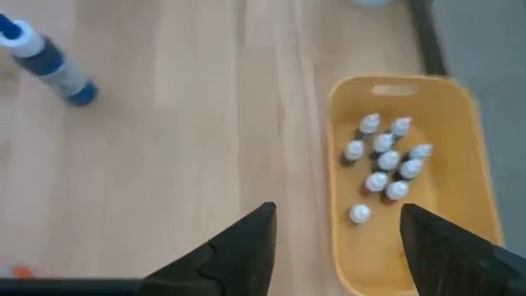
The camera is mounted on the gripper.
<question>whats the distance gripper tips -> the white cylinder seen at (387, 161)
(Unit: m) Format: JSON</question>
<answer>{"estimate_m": 0.217}</answer>
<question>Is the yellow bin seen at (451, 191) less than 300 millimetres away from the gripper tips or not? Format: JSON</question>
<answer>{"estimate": true}</answer>
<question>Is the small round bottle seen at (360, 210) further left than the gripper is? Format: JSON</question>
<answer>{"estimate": false}</answer>
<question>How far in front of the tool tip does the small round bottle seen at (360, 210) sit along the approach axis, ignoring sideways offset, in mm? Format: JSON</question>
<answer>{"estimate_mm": 165}</answer>
